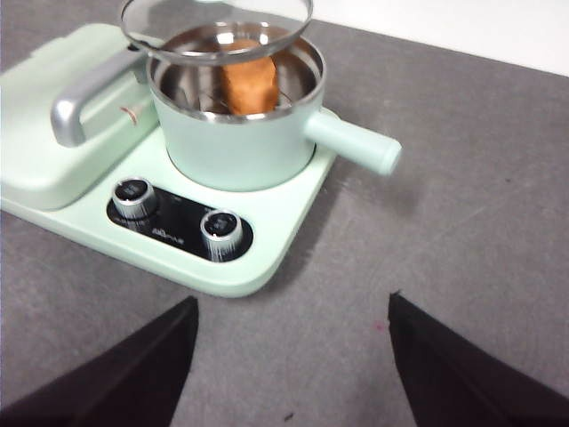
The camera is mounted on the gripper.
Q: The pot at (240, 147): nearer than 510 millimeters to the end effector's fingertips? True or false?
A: True
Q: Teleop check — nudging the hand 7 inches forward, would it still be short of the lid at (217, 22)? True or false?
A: True
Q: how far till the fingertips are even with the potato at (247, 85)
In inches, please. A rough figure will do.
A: 10 inches
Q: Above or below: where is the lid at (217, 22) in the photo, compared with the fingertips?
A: Above
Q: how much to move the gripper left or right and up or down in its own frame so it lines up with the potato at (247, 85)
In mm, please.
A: Left: 39 millimeters / up: 48 millimeters
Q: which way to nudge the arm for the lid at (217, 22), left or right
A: Left
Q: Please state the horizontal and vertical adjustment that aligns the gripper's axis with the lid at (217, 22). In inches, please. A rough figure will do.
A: Left: 3 inches / up: 4 inches
